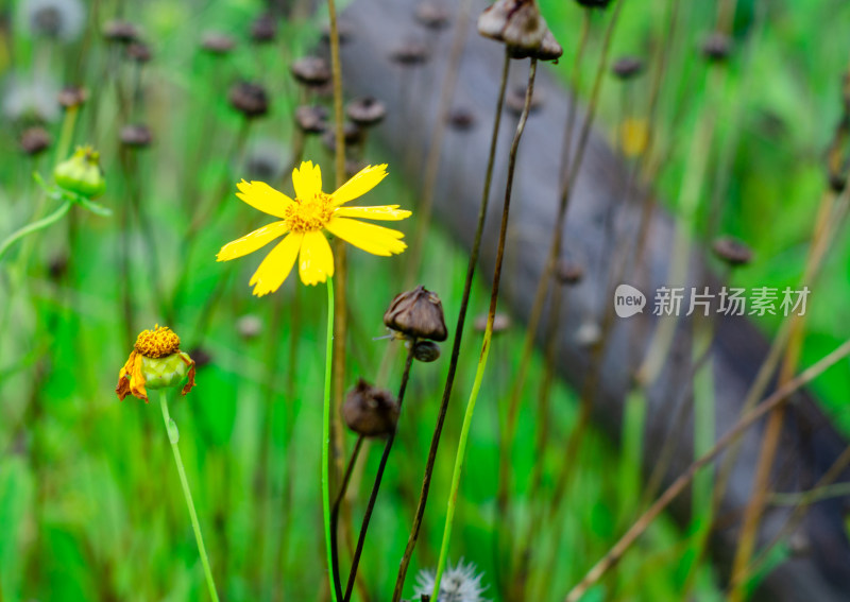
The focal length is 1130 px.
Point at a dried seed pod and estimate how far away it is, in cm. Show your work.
Pixel: (417, 314)
Opposite edges: (390, 305), (447, 330)
Span in the image = sqrt((447 - 390)^2 + (330 - 305)^2) = 62 px
Actual span: about 1.5 cm
Depth = focal length * actual span / span in the image = 1130 * 1.5 / 62 = 27.3 cm
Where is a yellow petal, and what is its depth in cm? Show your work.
Pixel: (368, 236)
Opposite edges: (327, 223), (406, 247)
Span in the image = sqrt((406 - 327)^2 + (247 - 223)^2) = 83 px
Actual span: about 2.0 cm
Depth = focal length * actual span / span in the image = 1130 * 2.0 / 83 = 27.2 cm
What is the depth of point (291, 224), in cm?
29.2
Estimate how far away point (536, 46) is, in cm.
25.9
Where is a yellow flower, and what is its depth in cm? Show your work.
Pixel: (312, 225)
Opposite edges: (219, 253), (397, 206)
Span in the image = sqrt((397 - 219)^2 + (253 - 206)^2) = 184 px
Actual span: about 4.7 cm
Depth = focal length * actual span / span in the image = 1130 * 4.7 / 184 = 28.9 cm
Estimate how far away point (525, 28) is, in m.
0.258
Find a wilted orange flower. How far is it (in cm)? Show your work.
Pixel: (155, 364)
Opposite edges: (115, 391), (179, 348)
Span in the image = sqrt((179 - 115)^2 + (391 - 348)^2) = 77 px
Actual span: about 1.9 cm
Depth = focal length * actual span / span in the image = 1130 * 1.9 / 77 = 27.9 cm
